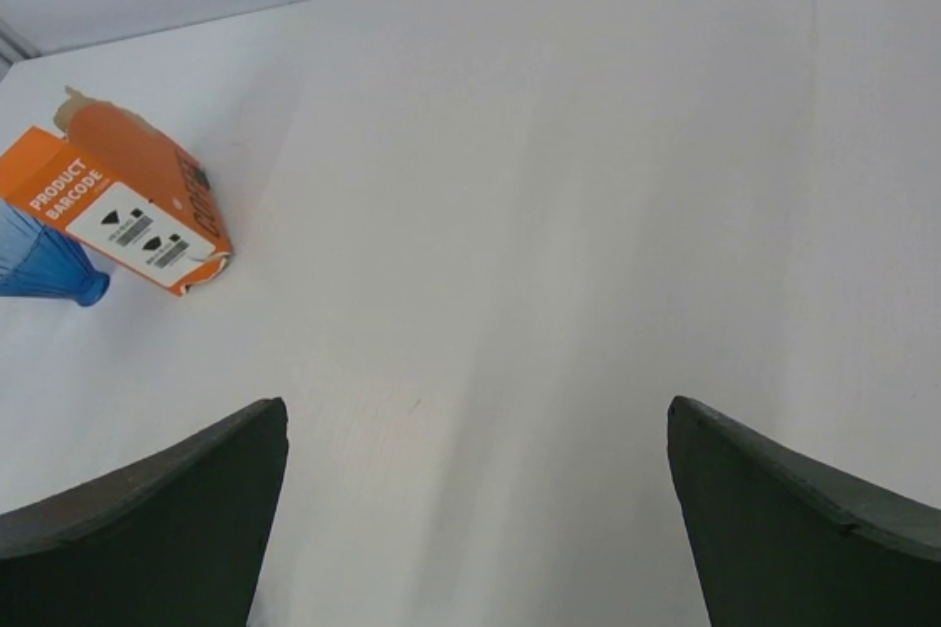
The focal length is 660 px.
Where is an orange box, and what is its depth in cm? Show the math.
Position in the image: (110, 182)
Edges: (26, 133), (231, 246)
Size in pixels = sqrt((231 - 26)**2 + (246 - 133)**2) = 234 px
Physical size ~ 14.2 cm
Depth = focal length * physical size / size in pixels = 660 * 14.2 / 234 = 40.1 cm
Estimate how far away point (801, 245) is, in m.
0.323
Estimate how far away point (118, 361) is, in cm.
47.0
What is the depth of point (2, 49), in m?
0.787
